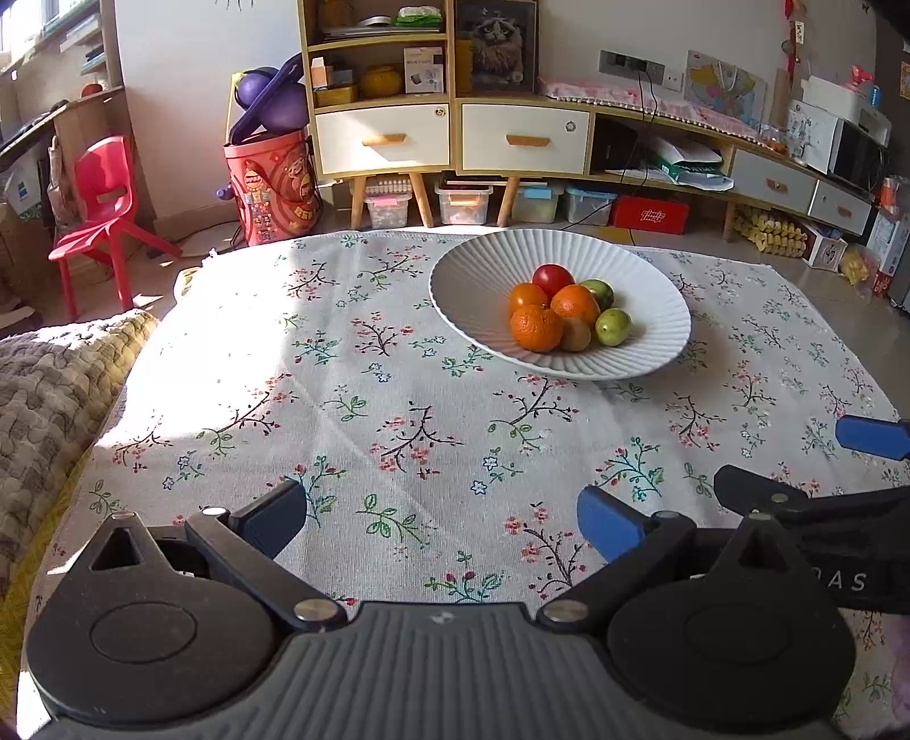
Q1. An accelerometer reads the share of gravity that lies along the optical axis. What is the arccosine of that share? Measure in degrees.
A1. 47°

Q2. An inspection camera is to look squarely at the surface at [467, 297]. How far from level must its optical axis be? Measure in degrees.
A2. 66°

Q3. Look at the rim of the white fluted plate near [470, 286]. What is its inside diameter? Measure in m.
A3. 0.19 m

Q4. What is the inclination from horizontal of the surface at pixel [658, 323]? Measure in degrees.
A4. 31°

